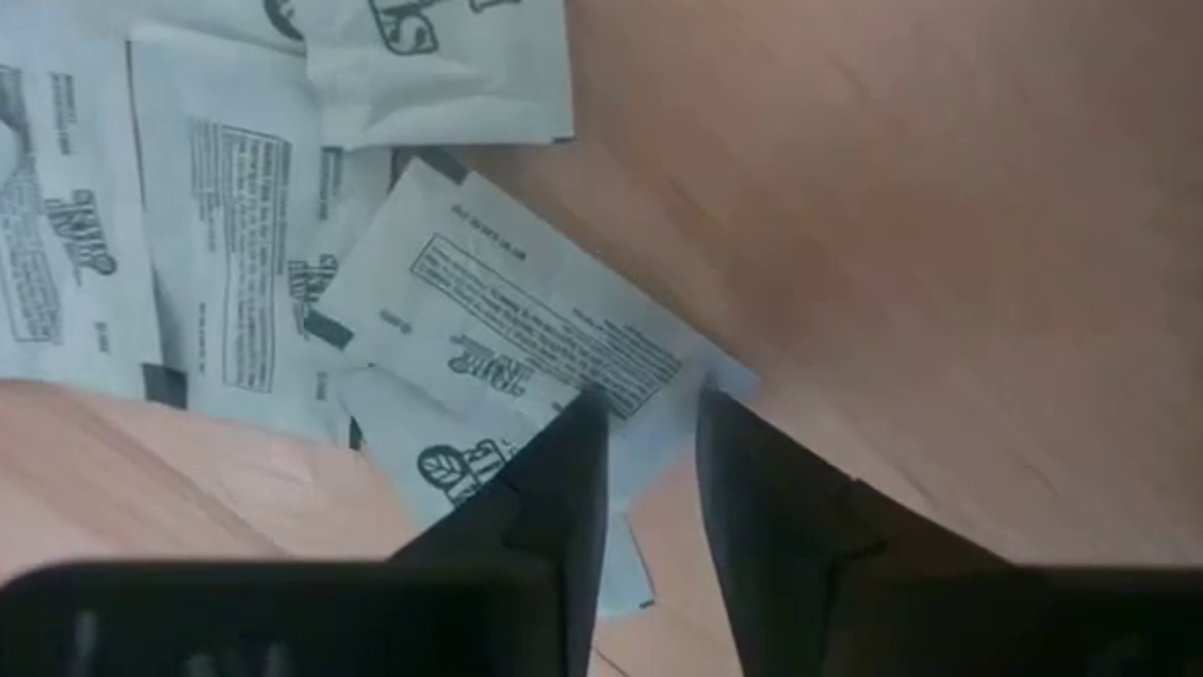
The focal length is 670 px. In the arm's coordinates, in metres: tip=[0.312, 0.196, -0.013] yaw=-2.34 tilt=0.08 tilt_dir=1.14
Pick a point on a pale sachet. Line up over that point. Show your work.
Pale sachet: at (431, 17)
Spot straight below the gripper: (659, 424)
Error right in the image ~ -0.032 m
Error up in the image ~ 0.060 m
Image right, in the arm's axes = (cos(yaw), sin(yaw)) = (cos(-2.34), sin(-2.34)) = (-0.696, -0.718)
Image up, in the arm's axes = (-sin(yaw), cos(yaw)) = (0.718, -0.696)
Move = error right * image right + error up * image up = -0.032 * (-0.696, -0.718) + 0.060 * (0.718, -0.696) = (0.065, -0.019) m
Target = tip + move = (0.312, 0.196) + (0.065, -0.019) = (0.377, 0.177) m
Distance to move = sqrt(0.065**2 + (-0.019)**2) = 0.068 m
Lined up to begin with (within 0.02 m)? 0.068 >= 0.02, so no
